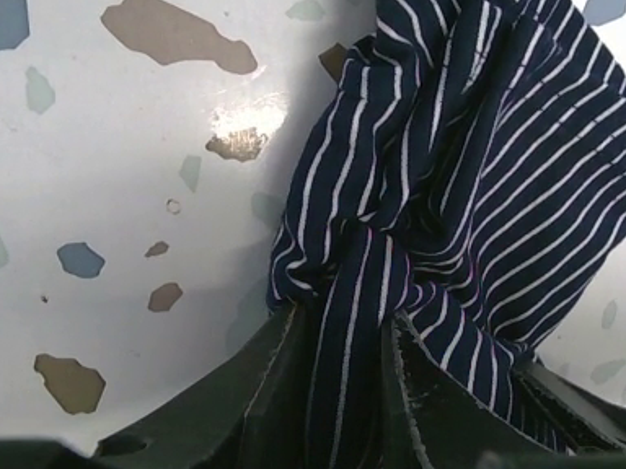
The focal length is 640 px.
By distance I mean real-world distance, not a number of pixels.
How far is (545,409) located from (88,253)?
113mm

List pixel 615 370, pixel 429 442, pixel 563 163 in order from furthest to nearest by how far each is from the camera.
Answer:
pixel 615 370 > pixel 563 163 > pixel 429 442

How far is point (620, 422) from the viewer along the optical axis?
15.5 cm

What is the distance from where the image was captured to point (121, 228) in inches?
5.60

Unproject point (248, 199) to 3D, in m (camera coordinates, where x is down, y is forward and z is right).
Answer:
(-0.008, 0.150, -0.015)

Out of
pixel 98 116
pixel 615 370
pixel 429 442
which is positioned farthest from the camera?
pixel 615 370

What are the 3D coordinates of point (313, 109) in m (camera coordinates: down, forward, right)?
(-0.029, 0.148, 0.000)

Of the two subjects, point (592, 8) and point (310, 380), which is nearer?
point (310, 380)

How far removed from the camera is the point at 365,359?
13.4cm

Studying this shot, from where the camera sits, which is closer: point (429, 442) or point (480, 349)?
point (429, 442)

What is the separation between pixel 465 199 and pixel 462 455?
0.080 meters

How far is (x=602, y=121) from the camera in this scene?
151 mm

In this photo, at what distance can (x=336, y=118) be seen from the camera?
0.450ft

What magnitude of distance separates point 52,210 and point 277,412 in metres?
0.065

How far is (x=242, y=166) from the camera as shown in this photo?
5.77 inches

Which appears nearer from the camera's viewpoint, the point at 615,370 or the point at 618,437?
the point at 618,437

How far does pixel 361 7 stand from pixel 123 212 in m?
0.069

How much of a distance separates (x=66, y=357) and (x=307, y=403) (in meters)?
0.057

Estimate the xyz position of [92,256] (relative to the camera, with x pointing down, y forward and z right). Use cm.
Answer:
(0.5, 14.2, -4.7)

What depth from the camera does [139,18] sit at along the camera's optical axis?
0.417 feet

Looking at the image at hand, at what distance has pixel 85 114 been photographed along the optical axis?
0.429ft

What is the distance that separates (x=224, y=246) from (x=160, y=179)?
0.022 metres

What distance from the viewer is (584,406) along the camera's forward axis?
155 mm
